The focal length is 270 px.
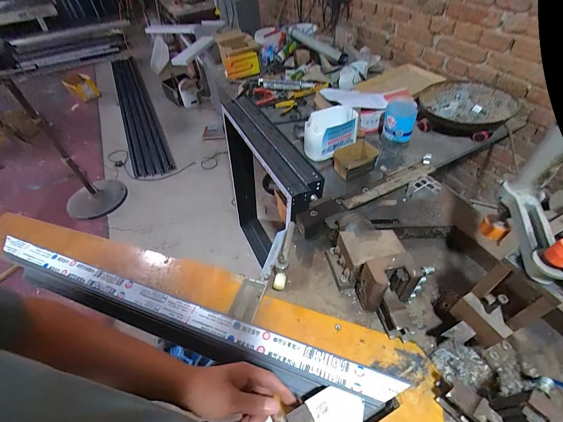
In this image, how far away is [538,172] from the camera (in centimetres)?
38.4

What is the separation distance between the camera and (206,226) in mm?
2015

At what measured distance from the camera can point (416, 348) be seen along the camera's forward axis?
0.48 metres

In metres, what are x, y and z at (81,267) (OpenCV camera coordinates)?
(-0.421, 0.119, 0.575)

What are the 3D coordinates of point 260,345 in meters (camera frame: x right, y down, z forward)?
(-0.035, 0.220, 0.447)

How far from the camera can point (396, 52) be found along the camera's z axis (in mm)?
1541

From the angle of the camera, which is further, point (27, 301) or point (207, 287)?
point (207, 287)

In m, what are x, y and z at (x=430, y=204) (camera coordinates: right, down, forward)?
(0.348, -0.014, 0.638)

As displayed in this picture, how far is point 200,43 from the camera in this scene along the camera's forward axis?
2.41 m

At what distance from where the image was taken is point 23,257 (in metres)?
0.61

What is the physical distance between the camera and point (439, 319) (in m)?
0.51

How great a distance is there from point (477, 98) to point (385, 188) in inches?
29.54

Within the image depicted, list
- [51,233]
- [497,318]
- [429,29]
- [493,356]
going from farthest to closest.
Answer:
[429,29] → [51,233] → [493,356] → [497,318]

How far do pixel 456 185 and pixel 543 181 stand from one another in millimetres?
1251

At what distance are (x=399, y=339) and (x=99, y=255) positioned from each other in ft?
2.29

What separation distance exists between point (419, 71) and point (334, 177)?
2.758 feet

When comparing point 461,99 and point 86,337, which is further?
point 461,99

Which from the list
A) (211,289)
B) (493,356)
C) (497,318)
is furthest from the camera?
(211,289)

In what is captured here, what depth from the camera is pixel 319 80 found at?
4.666 feet

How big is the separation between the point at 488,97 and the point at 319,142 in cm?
70.0

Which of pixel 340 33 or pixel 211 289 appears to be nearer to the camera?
pixel 211 289

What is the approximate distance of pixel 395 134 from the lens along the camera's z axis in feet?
3.36

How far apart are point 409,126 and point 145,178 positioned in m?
2.18
